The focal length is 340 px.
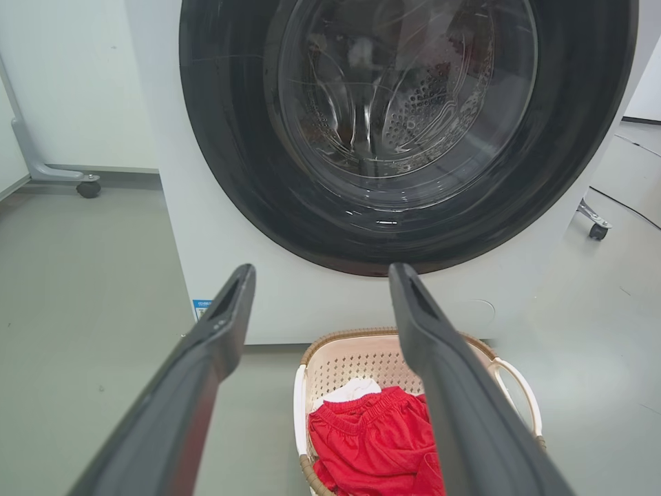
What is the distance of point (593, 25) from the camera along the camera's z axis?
1.179 ft

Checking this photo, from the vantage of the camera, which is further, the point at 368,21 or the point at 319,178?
the point at 319,178

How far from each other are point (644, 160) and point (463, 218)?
2.309 metres

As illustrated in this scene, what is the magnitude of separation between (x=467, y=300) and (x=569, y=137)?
0.996 feet

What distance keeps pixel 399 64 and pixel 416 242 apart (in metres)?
0.237

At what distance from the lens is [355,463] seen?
0.448m

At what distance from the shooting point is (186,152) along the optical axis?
1.416 feet

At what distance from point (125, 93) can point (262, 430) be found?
1.132m

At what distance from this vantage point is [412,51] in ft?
1.384

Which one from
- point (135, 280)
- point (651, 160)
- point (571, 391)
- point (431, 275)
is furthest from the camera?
point (651, 160)

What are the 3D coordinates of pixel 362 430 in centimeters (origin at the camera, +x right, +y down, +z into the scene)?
(4.7, 27.1, 48.1)

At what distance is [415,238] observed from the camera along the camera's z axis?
49.4 centimetres

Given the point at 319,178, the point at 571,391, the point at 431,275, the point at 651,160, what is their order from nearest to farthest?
the point at 319,178, the point at 431,275, the point at 571,391, the point at 651,160

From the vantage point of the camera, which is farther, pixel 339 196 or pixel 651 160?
pixel 651 160

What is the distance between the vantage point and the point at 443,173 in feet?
1.653

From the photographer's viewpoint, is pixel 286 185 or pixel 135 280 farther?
pixel 135 280

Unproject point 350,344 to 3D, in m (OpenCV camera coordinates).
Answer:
(0.031, 0.154, 0.523)

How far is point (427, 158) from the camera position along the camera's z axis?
50.4 centimetres

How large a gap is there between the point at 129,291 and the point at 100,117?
0.746m

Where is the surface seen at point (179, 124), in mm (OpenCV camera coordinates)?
(-187, -152, 410)

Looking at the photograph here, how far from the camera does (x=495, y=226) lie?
19.34 inches

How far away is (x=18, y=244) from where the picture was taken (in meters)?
0.871

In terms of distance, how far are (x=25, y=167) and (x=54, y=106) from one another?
26.4 centimetres
